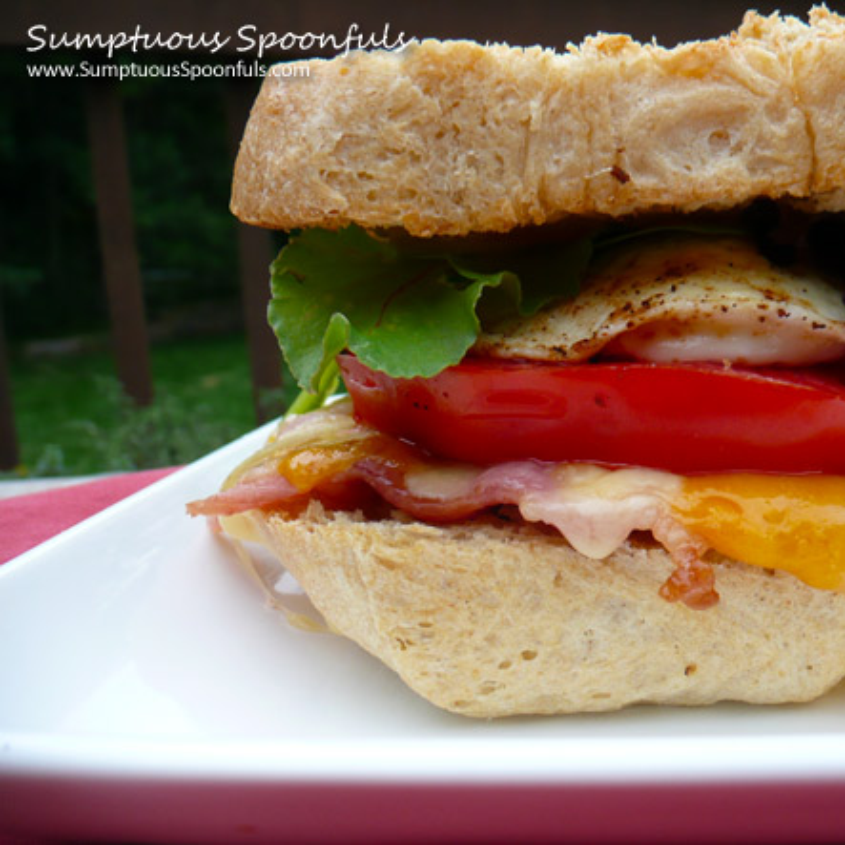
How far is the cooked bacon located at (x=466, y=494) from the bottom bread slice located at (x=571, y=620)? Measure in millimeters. 23 millimeters
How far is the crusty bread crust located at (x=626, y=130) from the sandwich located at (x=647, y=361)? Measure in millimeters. 31 millimeters
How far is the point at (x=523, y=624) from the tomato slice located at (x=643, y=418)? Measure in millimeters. 33 millimeters
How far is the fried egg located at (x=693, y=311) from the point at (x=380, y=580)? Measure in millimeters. 56 millimeters
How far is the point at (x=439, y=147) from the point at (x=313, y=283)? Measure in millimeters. 28 millimeters
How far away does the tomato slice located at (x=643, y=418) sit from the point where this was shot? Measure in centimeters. 19.0 centimeters
